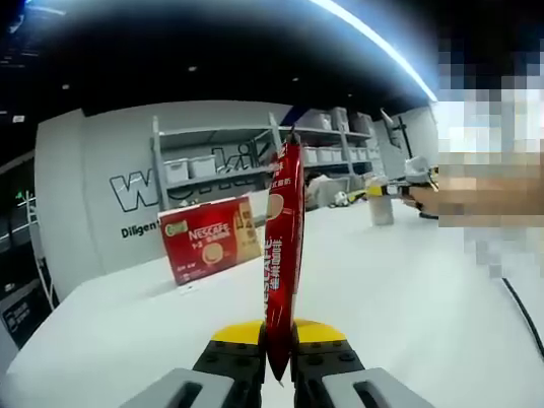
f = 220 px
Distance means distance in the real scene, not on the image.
Question: I'm wondering how far pixel (x=380, y=77) is from pixel (x=131, y=218). A rough figure will do.
Answer: It's about 4.5 m.

Question: how far pixel (x=420, y=129) from pixel (x=339, y=186)
A rough figure will do.
Answer: Best guess: 3.4 m.

Question: Which is at less depth: pixel (x=380, y=77) or pixel (x=131, y=218)?
Answer: Pixel (x=131, y=218), I think.

Question: What's the distance from my viewpoint to pixel (x=339, y=186)? A rough figure will do.
Answer: Its depth is about 2.4 m.

